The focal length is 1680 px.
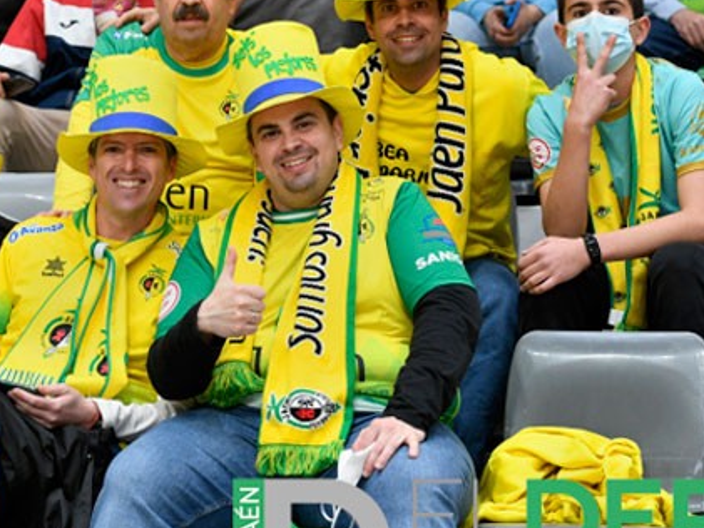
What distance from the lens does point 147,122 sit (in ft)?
11.0

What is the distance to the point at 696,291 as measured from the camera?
3.27m

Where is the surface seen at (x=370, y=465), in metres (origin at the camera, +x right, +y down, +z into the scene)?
(0.03, 0.33, 2.77)

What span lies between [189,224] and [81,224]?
38 cm

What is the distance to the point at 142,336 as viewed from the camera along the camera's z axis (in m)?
3.23

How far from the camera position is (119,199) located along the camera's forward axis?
331 cm

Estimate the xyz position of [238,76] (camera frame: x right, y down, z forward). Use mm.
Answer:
(-219, -363, 3231)

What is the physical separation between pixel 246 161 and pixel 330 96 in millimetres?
672

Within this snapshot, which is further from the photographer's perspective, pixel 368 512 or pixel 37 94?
pixel 37 94

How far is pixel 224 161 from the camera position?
3.74m

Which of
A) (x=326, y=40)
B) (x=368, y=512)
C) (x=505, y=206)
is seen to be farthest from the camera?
(x=326, y=40)

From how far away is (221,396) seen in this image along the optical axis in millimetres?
3066

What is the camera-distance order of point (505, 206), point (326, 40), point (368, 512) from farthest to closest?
point (326, 40)
point (505, 206)
point (368, 512)

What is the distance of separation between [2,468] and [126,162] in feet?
2.37

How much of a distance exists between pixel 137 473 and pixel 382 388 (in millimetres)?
453

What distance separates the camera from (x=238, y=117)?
10.3 feet

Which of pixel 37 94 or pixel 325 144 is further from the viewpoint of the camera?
pixel 37 94

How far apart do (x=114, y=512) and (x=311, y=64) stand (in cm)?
93

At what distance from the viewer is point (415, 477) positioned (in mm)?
2740

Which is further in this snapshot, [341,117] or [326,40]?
[326,40]

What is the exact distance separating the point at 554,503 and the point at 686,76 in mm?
1144

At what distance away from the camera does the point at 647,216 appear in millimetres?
3507

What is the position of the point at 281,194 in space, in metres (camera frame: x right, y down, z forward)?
(-0.13, -0.13, 3.16)
